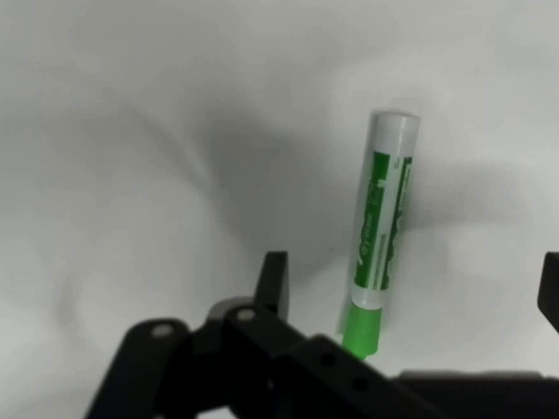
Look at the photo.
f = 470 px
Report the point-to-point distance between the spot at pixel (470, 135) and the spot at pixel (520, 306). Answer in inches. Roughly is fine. 3
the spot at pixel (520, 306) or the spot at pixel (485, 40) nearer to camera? spot at pixel (485, 40)
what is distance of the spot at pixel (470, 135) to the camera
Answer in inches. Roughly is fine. 8
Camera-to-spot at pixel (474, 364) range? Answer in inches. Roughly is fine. 9
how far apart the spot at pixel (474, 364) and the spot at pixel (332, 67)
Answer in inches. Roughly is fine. 6
